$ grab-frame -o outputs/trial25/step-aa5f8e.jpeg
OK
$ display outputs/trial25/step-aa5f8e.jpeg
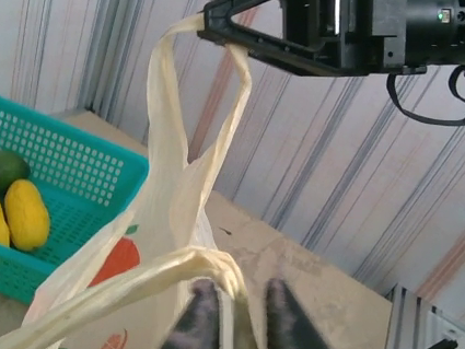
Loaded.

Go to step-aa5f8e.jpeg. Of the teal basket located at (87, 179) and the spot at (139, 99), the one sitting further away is the spot at (139, 99).
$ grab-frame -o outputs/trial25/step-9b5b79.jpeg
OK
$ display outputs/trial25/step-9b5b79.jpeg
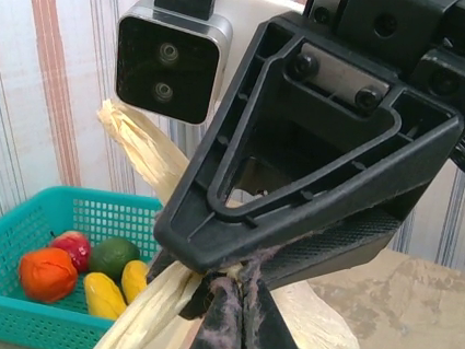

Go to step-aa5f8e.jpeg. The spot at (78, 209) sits 0.65m from the camera.
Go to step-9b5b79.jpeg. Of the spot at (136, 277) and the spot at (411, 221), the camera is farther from the spot at (411, 221).
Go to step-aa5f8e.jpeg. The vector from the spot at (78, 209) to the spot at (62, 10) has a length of 0.36m.
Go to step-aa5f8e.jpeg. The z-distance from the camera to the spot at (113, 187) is 0.65m.
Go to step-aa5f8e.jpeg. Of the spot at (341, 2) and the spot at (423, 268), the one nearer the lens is the spot at (341, 2).
